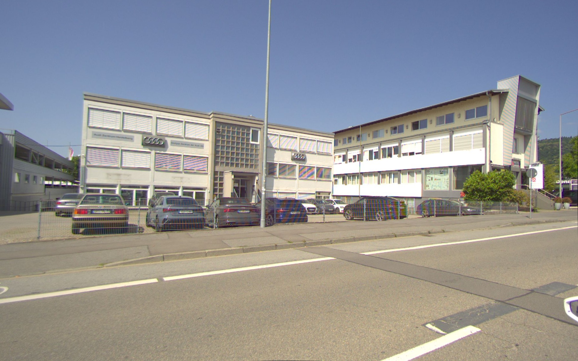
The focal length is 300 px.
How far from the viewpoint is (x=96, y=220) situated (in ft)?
29.4

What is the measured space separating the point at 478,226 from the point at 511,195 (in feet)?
52.9

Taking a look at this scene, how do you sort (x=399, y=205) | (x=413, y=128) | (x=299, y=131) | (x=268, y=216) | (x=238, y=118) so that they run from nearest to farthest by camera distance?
(x=268, y=216) → (x=399, y=205) → (x=238, y=118) → (x=299, y=131) → (x=413, y=128)

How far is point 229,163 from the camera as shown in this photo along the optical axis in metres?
28.9

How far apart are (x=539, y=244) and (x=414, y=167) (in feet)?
95.1

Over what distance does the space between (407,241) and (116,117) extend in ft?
81.8

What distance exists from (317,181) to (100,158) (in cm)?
2177

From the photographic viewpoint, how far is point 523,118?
31.9 metres

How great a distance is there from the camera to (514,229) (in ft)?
42.9

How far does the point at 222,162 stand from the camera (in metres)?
28.9

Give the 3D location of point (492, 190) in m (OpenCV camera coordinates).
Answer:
(18.51, 0.68, 27.28)

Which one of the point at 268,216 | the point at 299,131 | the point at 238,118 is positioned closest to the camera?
the point at 268,216

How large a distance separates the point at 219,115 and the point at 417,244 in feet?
76.9

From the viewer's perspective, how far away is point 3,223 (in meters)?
12.7

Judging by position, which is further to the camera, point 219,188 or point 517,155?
point 517,155

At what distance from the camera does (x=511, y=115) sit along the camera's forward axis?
99.7 feet

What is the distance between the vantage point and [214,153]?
28094 mm

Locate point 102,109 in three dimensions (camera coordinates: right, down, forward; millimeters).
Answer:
(-15530, -5797, 24364)

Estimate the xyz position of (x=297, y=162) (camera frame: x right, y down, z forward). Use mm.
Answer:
(680, -2242, 33810)

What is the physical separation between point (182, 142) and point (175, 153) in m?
1.21

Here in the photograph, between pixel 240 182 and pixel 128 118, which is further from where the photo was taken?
pixel 240 182

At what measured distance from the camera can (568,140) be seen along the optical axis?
44890 mm
